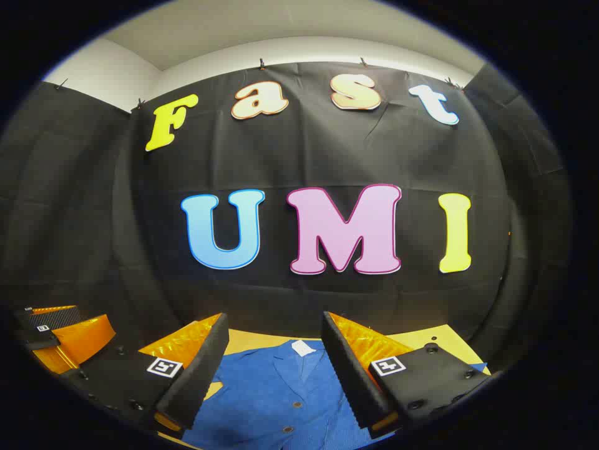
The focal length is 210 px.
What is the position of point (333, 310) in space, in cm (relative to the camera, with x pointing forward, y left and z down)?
(61.8, -12.5, 32.5)

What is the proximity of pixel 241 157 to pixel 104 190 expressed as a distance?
71.6 centimetres

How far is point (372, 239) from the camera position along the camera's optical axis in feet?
1.92

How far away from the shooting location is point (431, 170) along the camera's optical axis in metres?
0.58

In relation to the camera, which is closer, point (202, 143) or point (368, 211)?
point (368, 211)

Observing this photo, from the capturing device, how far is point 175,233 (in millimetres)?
685

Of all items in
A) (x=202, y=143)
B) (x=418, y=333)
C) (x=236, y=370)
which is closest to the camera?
(x=236, y=370)

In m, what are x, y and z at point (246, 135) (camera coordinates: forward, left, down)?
(0.684, 0.192, -0.394)

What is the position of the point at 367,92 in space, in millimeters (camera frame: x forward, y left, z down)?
(642, -317, -634)

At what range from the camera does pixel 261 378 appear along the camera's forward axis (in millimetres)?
391

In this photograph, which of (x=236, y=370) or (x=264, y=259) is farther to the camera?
(x=264, y=259)

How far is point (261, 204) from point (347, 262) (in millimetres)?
349

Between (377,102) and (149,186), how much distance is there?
43.05 inches

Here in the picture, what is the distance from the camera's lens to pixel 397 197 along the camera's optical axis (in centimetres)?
58.3

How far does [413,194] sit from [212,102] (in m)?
0.95

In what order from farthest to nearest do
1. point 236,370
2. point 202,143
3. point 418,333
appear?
point 202,143, point 418,333, point 236,370

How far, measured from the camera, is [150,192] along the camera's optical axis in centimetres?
71.8

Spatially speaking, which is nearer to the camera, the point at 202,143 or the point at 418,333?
the point at 418,333

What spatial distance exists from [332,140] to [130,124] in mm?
1251

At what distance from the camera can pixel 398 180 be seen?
0.59 meters

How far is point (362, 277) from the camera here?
1.949 feet

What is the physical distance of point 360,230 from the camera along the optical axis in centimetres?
59.3

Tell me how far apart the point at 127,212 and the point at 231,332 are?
0.79m
